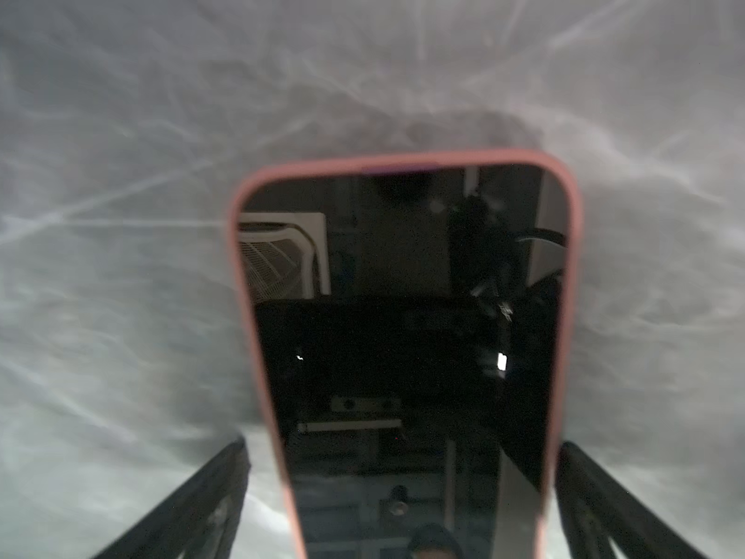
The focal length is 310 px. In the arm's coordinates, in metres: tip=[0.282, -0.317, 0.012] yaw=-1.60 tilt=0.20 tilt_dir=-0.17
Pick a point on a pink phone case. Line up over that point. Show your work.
Pink phone case: pixel (450, 158)
Where the gripper would land: (400, 463)
Gap right in the picture ≈ 0.012 m
Gap up in the picture ≈ 0.080 m
Picture right, in the arm's axes = (cos(yaw), sin(yaw)) = (cos(-1.60), sin(-1.60)) = (-0.029, -1.000)
Picture up, in the arm's axes = (-sin(yaw), cos(yaw)) = (1.000, -0.029)
Move = gap right × picture right + gap up × picture up = 0.012 × (-0.029, -1.000) + 0.080 × (1.000, -0.029) = (0.080, -0.014) m
New position = tip + move = (0.282, -0.317) + (0.080, -0.014) = (0.362, -0.331) m
Length of the move = √(0.080² + (-0.014)²) = 0.081 m
Lined up already (within 0.02 m)? 0.081 ≥ 0.02, so no
